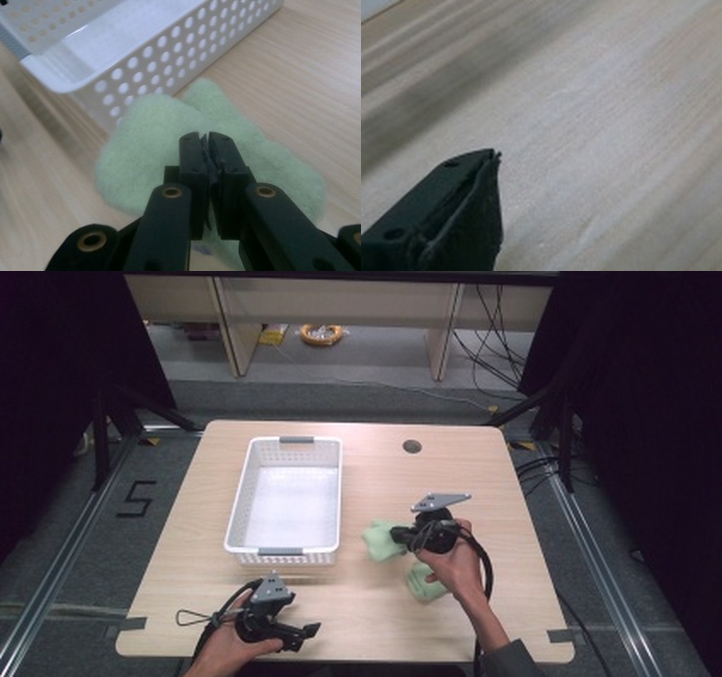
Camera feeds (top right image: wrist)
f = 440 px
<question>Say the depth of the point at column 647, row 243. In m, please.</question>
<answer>0.118 m</answer>
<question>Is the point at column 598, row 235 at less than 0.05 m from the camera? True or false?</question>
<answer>false</answer>
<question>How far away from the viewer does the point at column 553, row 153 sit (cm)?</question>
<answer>13.1 cm</answer>
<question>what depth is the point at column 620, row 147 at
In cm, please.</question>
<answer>13.2 cm</answer>
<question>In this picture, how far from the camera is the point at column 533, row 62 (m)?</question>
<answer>0.146 m</answer>
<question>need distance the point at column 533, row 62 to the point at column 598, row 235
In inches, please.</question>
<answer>2.4 in</answer>
